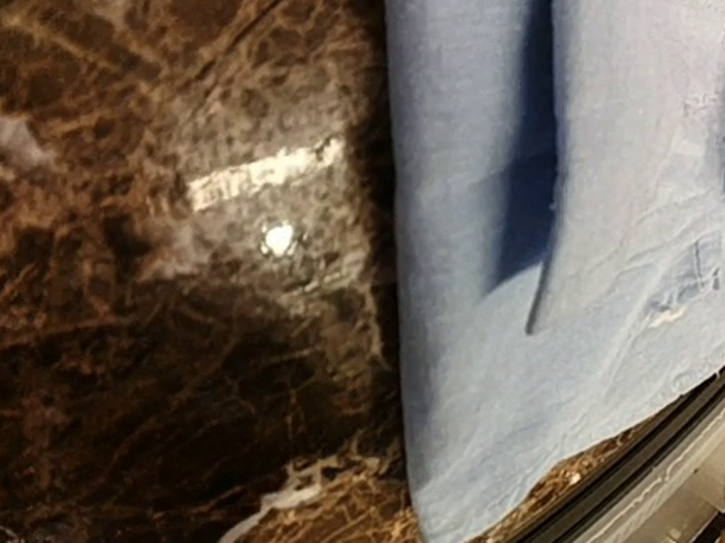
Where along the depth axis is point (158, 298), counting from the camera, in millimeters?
Somewhere near 67 mm.
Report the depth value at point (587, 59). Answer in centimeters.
Looks like 6.5 cm.
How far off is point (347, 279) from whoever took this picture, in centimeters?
8.3 cm, roughly.
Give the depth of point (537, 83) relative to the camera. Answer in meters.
That's 0.072 m.
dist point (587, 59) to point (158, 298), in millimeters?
About 61 mm.
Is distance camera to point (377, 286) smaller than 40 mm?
No
